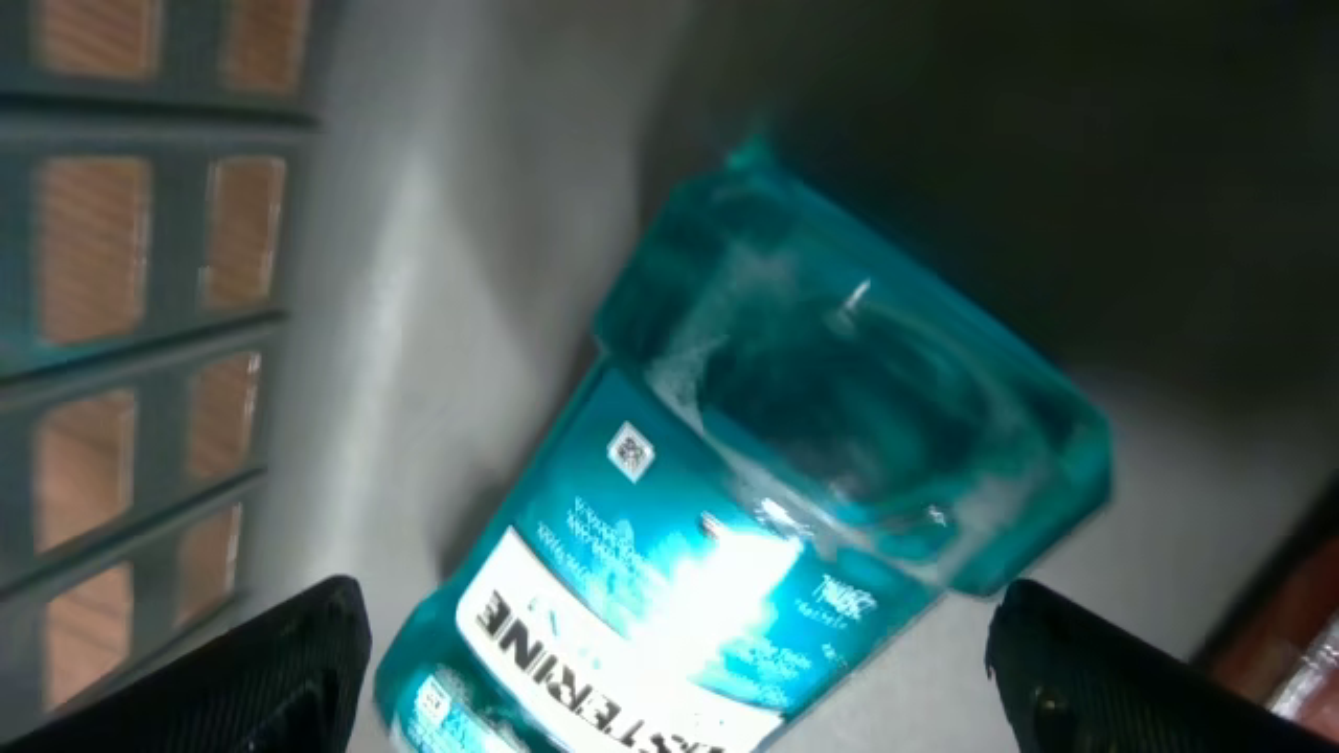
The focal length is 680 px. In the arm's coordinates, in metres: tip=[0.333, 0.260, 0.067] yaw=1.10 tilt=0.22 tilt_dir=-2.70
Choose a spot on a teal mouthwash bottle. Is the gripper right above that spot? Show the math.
Teal mouthwash bottle: at (796, 565)
Spot straight below the gripper: (683, 560)
Error right in the picture ≈ 0.017 m
Error up in the picture ≈ 0.001 m
Picture right, in the arm's axes = (cos(yaw), sin(yaw)) = (cos(1.10), sin(1.10)) = (0.454, 0.891)
Picture up, in the arm's axes = (-sin(yaw), cos(yaw)) = (-0.891, 0.454)
Move = error right * picture right + error up * picture up = 0.017 * (0.454, 0.891) + 0.001 * (-0.891, 0.454) = (0.007, 0.016) m
Goal = tip + move = (0.333, 0.260) + (0.007, 0.016) = (0.340, 0.276) m
Distance to move = sqrt(0.007^2 + 0.016^2) = 0.017 m
Lined up (within 0.02 m)? 0.017 < 0.02, so yes
